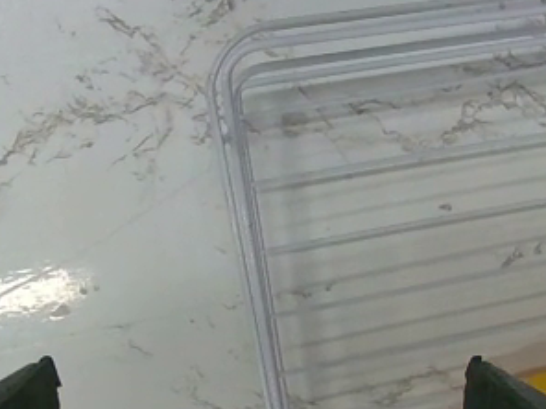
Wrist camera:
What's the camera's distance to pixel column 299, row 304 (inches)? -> It's about 13.8 inches away.
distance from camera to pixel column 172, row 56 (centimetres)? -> Its depth is about 32.5 centimetres.
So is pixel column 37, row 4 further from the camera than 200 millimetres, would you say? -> yes
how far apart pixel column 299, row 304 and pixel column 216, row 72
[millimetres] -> They're about 116 millimetres apart.
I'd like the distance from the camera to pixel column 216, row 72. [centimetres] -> Close to 32.9 centimetres.
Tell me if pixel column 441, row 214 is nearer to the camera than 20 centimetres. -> no
